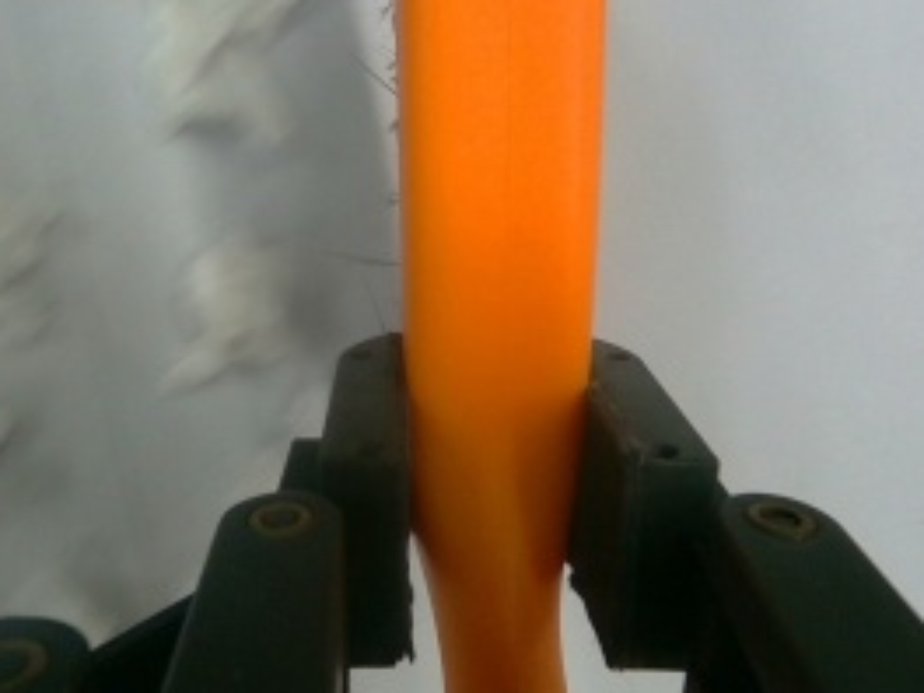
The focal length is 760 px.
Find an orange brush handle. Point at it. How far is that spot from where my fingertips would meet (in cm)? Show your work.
Where the fingertips would meet: at (475, 400), depth ≈ 11.2 cm
Orange brush handle: at (502, 1), depth ≈ 7.8 cm
Forward = object depth - fingertip depth = 7.8 - 11.2 = -3.4 cm
Right of the fingertips ≈ 0.0 cm
Down from the fingertips ≈ -4.3 cm
Straight-line distance = √(forward² + right² + down²) = √((-3.4)² + 0.0² + (-4.3)²) = 5.5 cm
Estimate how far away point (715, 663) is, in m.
0.072
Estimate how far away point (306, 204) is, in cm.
18.3
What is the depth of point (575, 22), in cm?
7.9
